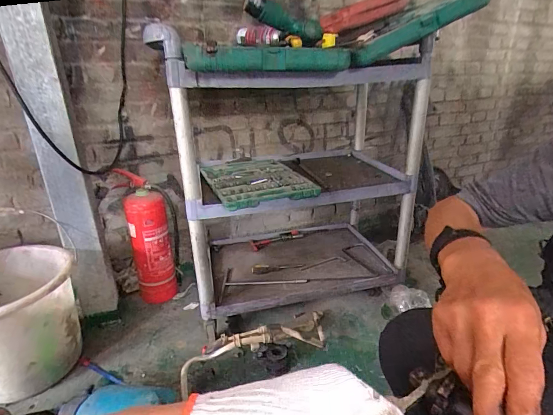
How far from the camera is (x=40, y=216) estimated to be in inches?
42.71

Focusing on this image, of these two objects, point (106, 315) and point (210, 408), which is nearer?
point (210, 408)

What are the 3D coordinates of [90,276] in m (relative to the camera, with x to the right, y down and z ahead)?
(-0.550, 0.207, 1.025)

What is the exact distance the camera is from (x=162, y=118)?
112.4cm

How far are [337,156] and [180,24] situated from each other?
687mm

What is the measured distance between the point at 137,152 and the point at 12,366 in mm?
673

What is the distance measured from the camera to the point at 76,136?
3.214 feet

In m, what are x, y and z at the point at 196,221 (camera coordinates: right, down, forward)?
(-0.207, 0.037, 0.882)

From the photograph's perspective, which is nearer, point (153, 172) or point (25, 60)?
point (25, 60)

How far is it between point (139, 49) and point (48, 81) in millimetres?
270

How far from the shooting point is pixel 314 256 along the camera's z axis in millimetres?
1224

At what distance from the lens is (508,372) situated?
0.226m

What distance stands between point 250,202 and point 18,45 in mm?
634

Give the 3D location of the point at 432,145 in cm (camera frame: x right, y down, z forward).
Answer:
(84.9, -33.6, 178.8)

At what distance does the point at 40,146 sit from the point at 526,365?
3.420 feet

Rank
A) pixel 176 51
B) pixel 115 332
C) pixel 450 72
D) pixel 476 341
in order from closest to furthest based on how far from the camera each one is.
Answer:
pixel 476 341
pixel 176 51
pixel 115 332
pixel 450 72

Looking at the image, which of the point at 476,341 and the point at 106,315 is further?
the point at 106,315

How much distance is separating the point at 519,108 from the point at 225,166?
2.087 meters

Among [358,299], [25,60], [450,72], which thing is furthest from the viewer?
[450,72]

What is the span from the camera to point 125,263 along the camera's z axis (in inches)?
48.32

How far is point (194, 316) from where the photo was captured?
1135 millimetres

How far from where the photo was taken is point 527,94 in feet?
6.872

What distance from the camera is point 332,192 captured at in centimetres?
95.0
